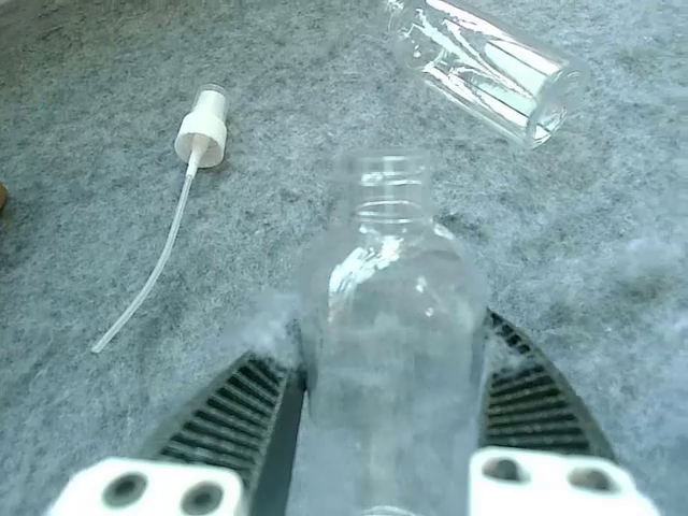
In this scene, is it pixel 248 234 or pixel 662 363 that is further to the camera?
pixel 248 234

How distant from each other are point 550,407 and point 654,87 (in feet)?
0.72

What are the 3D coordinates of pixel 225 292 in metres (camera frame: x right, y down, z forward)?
(-0.050, 0.015, 0.204)

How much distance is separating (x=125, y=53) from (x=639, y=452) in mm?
329

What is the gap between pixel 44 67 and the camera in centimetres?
30.1

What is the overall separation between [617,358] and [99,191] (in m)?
0.24

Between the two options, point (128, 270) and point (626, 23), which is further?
point (626, 23)

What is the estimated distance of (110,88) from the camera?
28.3cm

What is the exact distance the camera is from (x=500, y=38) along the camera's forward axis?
218 mm

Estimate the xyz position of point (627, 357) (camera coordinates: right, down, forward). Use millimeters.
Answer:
(101, 36, 173)

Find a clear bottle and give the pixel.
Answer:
[389, 270]

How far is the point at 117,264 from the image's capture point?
8.55 inches

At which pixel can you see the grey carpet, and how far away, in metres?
(613, 259), 0.193 metres

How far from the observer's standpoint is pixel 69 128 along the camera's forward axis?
0.27m

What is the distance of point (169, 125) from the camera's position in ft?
0.86

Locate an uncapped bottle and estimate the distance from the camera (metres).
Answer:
(389, 312), 0.096 metres

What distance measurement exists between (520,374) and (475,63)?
0.665 ft

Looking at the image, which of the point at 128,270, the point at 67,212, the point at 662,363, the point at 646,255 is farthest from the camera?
the point at 67,212

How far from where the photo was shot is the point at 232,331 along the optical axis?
19.5 centimetres

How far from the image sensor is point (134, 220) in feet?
0.75
